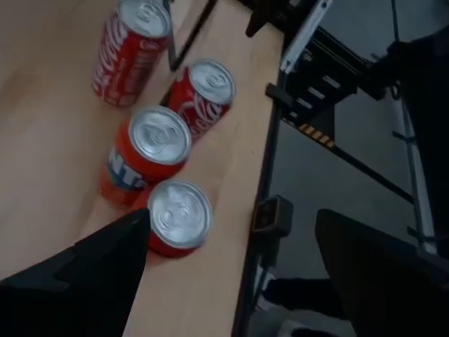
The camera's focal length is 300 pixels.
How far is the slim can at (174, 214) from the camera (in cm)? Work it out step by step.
Real size: about 5.8 cm
Opposite edges: (160, 182), (192, 251)
Size in pixels = sqrt((192 - 160)^2 + (251 - 182)^2) = 76 px
Depth = focal length * real size / size in pixels = 300 * 5.8 / 76 = 22.9 cm
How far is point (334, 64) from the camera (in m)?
0.654
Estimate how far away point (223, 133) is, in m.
0.450
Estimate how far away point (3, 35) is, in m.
0.346
